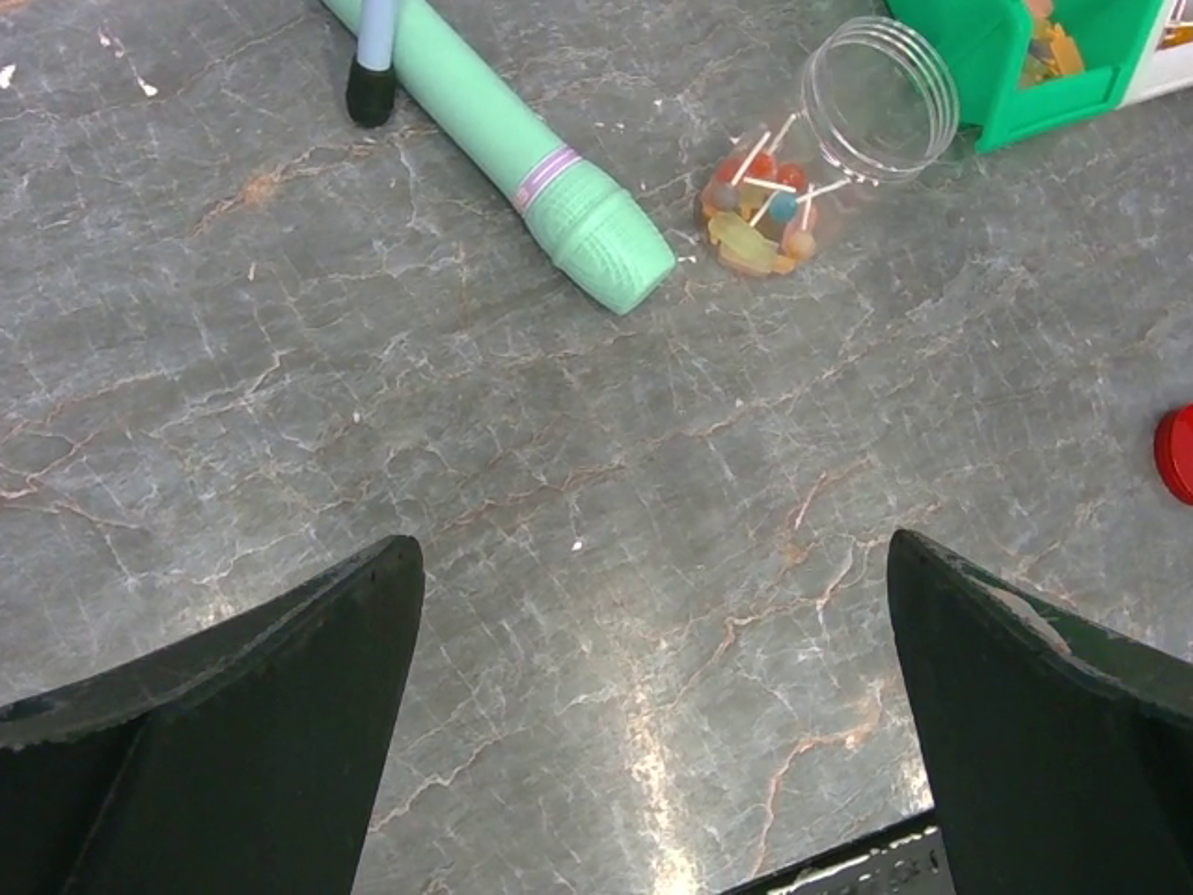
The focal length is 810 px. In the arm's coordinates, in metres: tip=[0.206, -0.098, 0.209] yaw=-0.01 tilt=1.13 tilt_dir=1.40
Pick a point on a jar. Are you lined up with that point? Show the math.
Jar: at (854, 131)
Where the gripper would land if lowered straight down: (495, 594)
Gap right in the picture ≈ 0.109 m
Gap up in the picture ≈ 0.167 m
Picture right, in the arm's axes = (cos(yaw), sin(yaw)) = (cos(-0.01), sin(-0.01)) = (1.000, -0.010)
Picture up, in the arm's axes = (-sin(yaw), cos(yaw)) = (0.010, 1.000)
Move = gap right * picture right + gap up * picture up = 0.109 * (1.000, -0.010) + 0.167 * (0.010, 1.000) = (0.111, 0.166) m
New position = tip + move = (0.206, -0.098) + (0.111, 0.166) = (0.317, 0.068) m
Length of the move = sqrt(0.111^2 + 0.166^2) = 0.200 m
Lined up (within 0.02 m)? 0.200 >= 0.02, so no
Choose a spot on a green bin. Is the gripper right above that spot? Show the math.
Green bin: at (970, 41)
Where the gripper would land if lowered straight down: (495, 594)
Gap right in the picture ≈ 0.231 m
Gap up in the picture ≈ 0.289 m
Picture right, in the arm's axes = (cos(yaw), sin(yaw)) = (cos(-0.01), sin(-0.01)) = (1.000, -0.010)
Picture up, in the arm's axes = (-sin(yaw), cos(yaw)) = (0.010, 1.000)
Move = gap right * picture right + gap up * picture up = 0.231 * (1.000, -0.010) + 0.289 * (0.010, 1.000) = (0.234, 0.287) m
New position = tip + move = (0.206, -0.098) + (0.234, 0.287) = (0.440, 0.189) m
Length of the move = sqrt(0.234^2 + 0.287^2) = 0.370 m
Lined up (within 0.02 m)? 0.370 >= 0.02, so no
